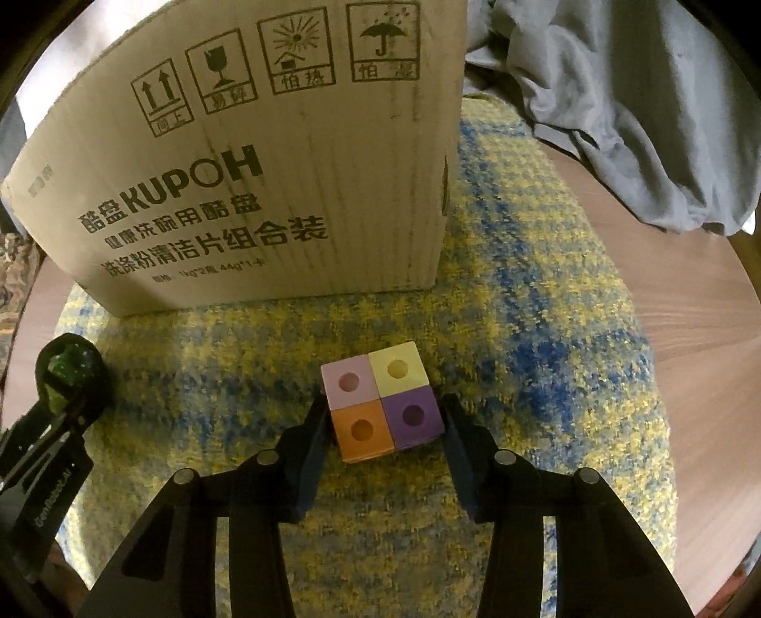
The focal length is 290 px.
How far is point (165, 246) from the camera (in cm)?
10.1
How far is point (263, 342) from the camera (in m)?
0.14
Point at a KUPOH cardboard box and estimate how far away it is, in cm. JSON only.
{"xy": [241, 149], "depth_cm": 7.0}
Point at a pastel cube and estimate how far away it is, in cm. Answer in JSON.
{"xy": [397, 365], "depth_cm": 11.5}
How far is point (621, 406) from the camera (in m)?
0.12
